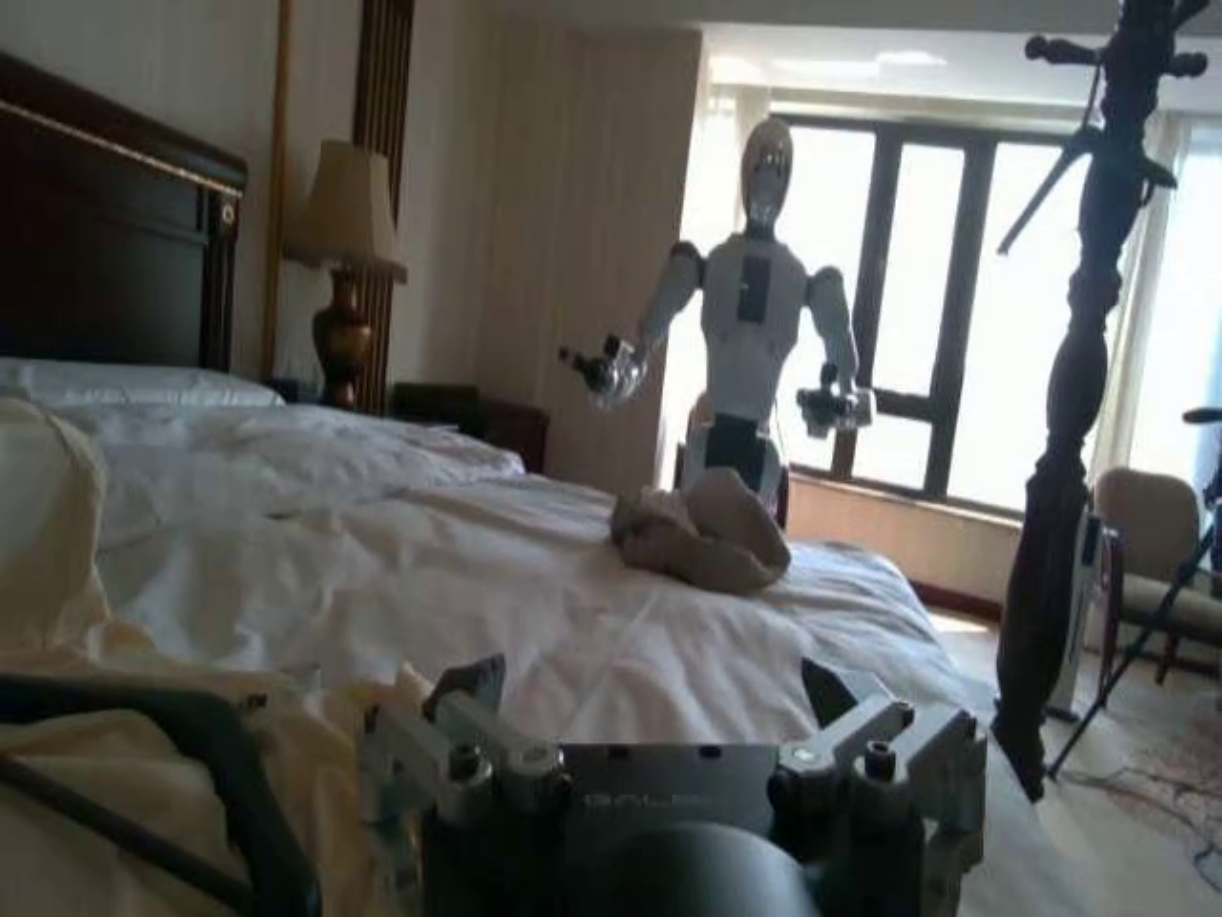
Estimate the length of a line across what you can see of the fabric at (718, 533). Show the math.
Real size ≈ 29.4 cm
Opposite edges: (624, 561), (771, 518)
Apparent size = sqrt((771 - 624)^2 + (561 - 518)^2) = 153 px
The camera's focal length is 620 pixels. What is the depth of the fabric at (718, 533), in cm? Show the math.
Distance from the camera = focal length * real size / apparent size = 620 * 29.4 / 153 = 119.1 cm
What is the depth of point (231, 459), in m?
1.013
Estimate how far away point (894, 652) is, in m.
0.849
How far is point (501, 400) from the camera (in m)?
3.769
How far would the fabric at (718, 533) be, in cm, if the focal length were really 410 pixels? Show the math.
Distance from the camera = focal length * real size / apparent size = 410 * 29.4 / 153 = 78.8 cm
